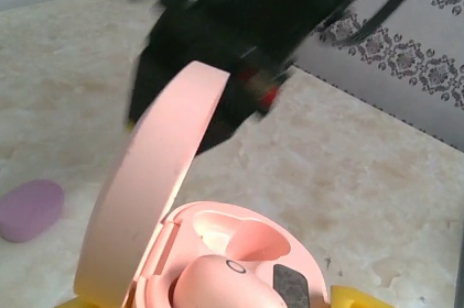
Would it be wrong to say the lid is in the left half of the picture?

no

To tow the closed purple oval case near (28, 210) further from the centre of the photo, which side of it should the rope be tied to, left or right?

left

